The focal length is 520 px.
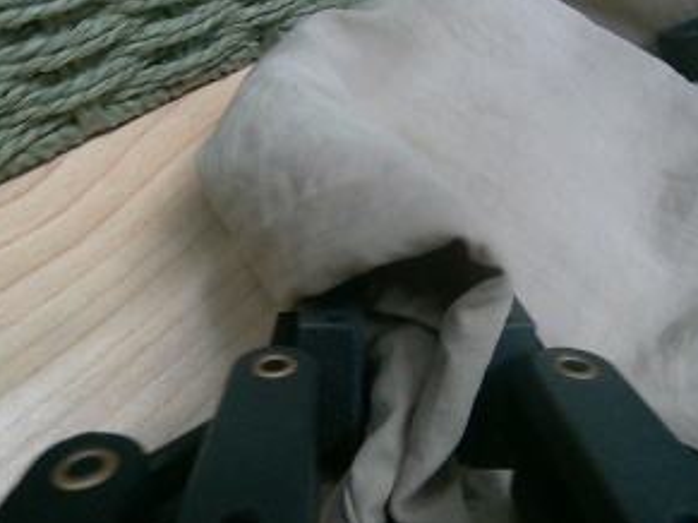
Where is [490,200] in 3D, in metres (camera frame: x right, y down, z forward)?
(0.029, -0.013, 0.109)

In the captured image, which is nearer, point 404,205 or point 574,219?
point 404,205

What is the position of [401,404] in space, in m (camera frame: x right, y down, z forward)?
(0.008, 0.022, 0.080)

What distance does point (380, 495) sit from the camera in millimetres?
76

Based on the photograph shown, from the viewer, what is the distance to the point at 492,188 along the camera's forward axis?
11.1 centimetres

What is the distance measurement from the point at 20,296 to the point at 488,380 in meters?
0.092

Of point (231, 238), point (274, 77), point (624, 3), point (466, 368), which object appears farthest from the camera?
point (624, 3)

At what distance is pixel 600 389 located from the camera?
0.067 metres

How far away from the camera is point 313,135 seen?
0.089 m

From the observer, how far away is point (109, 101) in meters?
0.122

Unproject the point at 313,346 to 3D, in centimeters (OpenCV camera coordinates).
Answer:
(-0.5, 1.3, 7.9)

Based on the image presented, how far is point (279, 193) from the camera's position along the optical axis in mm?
86

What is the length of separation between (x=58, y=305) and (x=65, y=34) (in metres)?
0.055

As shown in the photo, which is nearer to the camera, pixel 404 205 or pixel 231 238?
pixel 404 205

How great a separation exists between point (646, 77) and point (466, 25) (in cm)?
5.3

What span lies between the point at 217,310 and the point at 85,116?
56 mm

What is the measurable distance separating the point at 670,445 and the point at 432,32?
0.341 feet

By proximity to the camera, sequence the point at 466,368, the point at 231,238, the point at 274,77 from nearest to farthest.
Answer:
the point at 466,368, the point at 274,77, the point at 231,238

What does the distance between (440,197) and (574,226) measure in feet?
0.144

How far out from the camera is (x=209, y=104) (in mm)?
140

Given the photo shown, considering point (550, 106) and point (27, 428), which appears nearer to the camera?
point (27, 428)

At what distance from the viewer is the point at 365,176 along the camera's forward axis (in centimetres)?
8.4

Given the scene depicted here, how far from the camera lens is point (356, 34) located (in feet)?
0.391
